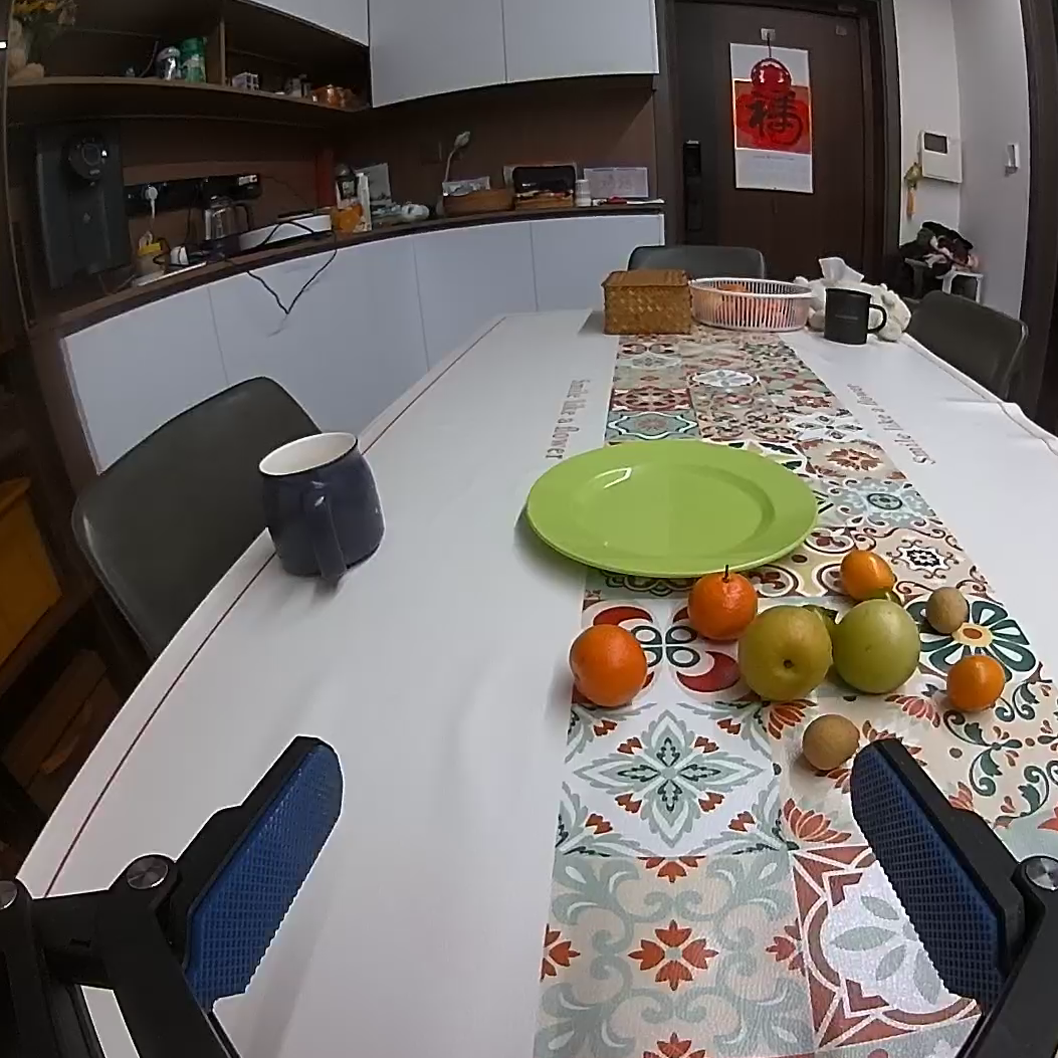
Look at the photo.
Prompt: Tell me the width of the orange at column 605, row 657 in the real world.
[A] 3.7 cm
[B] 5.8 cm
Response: A

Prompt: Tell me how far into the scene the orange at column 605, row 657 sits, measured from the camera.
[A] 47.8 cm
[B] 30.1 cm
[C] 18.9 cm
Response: B

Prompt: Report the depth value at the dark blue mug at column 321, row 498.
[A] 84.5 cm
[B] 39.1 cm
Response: B

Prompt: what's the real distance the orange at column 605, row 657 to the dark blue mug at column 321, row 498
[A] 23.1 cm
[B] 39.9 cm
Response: A

